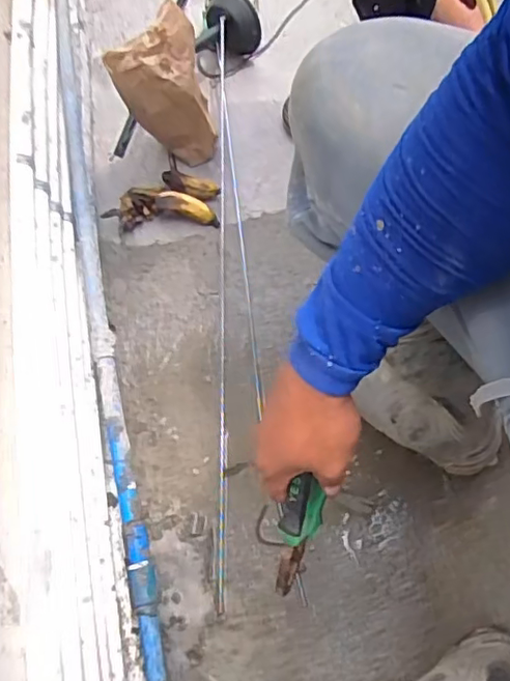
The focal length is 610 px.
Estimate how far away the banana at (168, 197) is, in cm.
96.6
